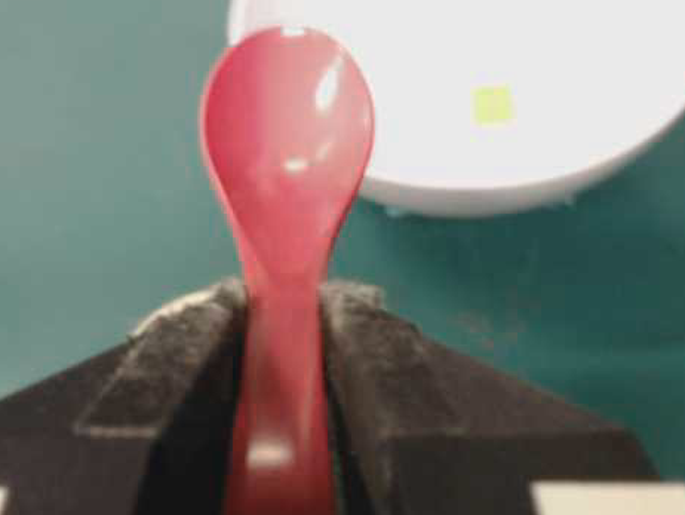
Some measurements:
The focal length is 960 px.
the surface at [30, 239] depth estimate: 35.9 cm
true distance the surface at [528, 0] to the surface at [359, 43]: 6.8 cm
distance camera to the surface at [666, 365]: 30.8 cm
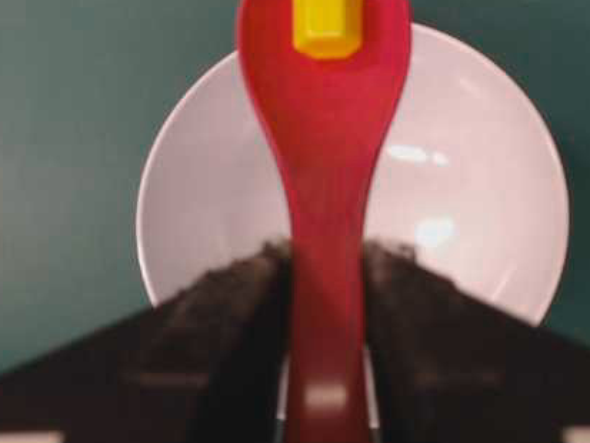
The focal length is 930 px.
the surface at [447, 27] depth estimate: 41.0 cm
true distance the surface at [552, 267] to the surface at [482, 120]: 7.0 cm
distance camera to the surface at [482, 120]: 35.3 cm
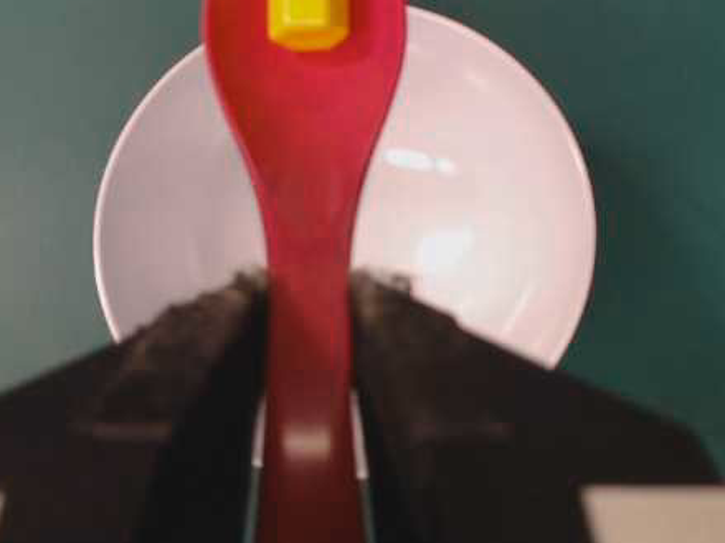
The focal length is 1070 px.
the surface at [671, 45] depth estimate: 40.0 cm
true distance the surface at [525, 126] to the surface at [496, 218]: 3.7 cm
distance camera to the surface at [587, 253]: 31.8 cm
